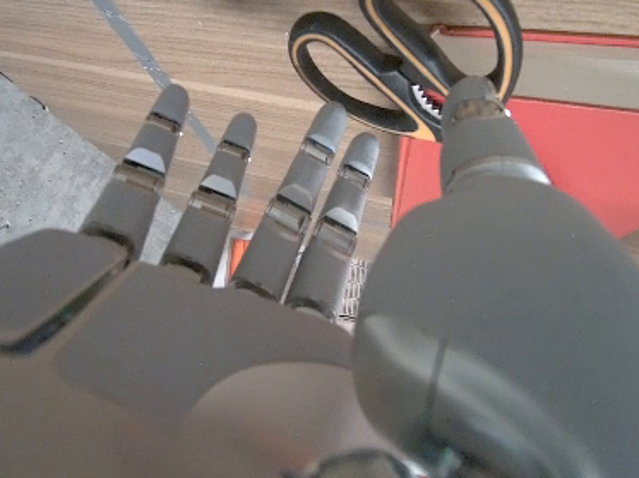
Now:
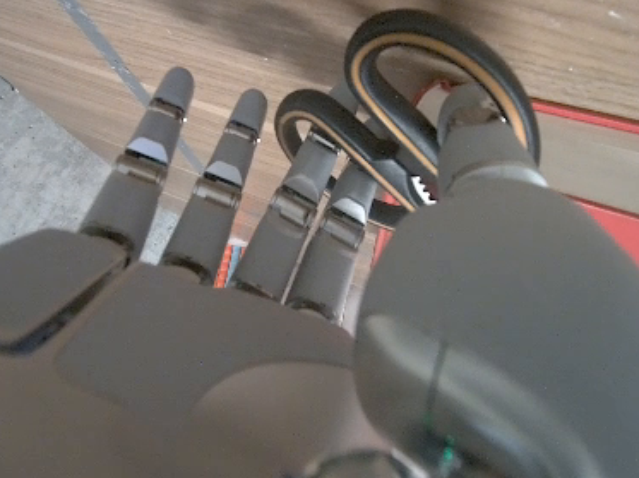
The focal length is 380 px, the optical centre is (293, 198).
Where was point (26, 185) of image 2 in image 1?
[61, 198]
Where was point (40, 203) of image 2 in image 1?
[74, 213]
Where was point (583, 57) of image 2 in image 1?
out of view
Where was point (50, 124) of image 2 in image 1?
[77, 139]
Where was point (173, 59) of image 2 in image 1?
[203, 49]
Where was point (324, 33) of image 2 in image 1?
[337, 0]
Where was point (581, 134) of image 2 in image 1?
[559, 52]
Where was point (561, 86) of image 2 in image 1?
[537, 14]
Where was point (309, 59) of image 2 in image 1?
hidden
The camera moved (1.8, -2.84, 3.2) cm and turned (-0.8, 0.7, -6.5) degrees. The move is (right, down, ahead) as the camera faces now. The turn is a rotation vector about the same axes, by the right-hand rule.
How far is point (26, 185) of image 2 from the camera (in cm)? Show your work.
In image 1: (61, 198)
Lens distortion: small
Corrected for the turn = (61, 198) rotated by (0.8, -0.7, 6.5) degrees = (56, 166)
Disparity in x = 56 − 26 = 30 px
Pixels from centre = 56 − 293 = -237 px
Depth = (focal length × move right − pixels from centre × move ahead) ÷ disparity = (380 × 1.8 − (-237) × 3.2) ÷ 30 = (684 − (-758.4)) ÷ 30 = 1442.4 ÷ 30 = 48.1 cm
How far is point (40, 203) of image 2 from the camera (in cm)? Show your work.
In image 1: (74, 213)
Lens distortion: small
Corrected for the turn = (74, 213) rotated by (0.8, -0.7, 6.5) degrees = (68, 182)
Disparity in x = 68 − 40 = 28 px
Pixels from centre = 68 − 293 = -225 px
Depth = (focal length × move right − pixels from centre × move ahead) ÷ disparity = (380 × 1.8 − (-225) × 3.2) ÷ 28 = (684 − (-720)) ÷ 28 = 1404 ÷ 28 = 50.1 cm
